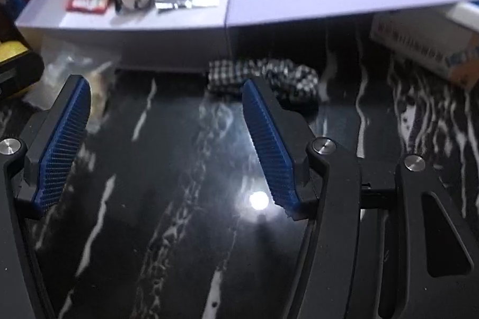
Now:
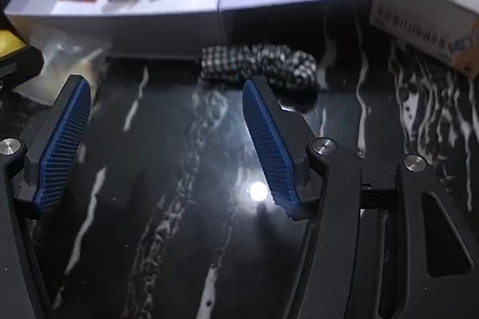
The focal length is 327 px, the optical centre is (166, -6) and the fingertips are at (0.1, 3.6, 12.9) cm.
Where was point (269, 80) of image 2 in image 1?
[273, 93]
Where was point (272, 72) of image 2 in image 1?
[275, 85]
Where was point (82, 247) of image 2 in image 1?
[92, 252]
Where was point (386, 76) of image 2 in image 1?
[385, 89]
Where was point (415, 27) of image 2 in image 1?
[414, 42]
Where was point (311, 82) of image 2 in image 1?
[313, 95]
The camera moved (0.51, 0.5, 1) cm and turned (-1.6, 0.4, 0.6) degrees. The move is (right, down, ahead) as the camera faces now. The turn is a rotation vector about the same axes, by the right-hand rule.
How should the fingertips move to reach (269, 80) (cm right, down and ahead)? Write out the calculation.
Match in image 1: (273, 93)
Lens distortion: too large to triangulate
Estimated depth: about 22.9 cm
Right of the camera: about 7.6 cm
Down from the camera: about 6.4 cm
Offset = (right, down, depth) - fingertips = (7.6, 6.4, 22.9) - (0.1, 3.6, 12.9) = (7.5, 2.8, 10.0) cm
Between the fingers? no
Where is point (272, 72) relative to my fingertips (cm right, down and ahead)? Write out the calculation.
Match in image 1: (275, 85)
Lens distortion: too large to triangulate
Estimated depth: about 22.2 cm
Right of the camera: about 7.6 cm
Down from the camera: about 5.6 cm
Offset = (right, down, depth) - fingertips = (7.6, 5.6, 22.2) - (0.1, 3.6, 12.9) = (7.5, 2.0, 9.3) cm
Between the fingers? no
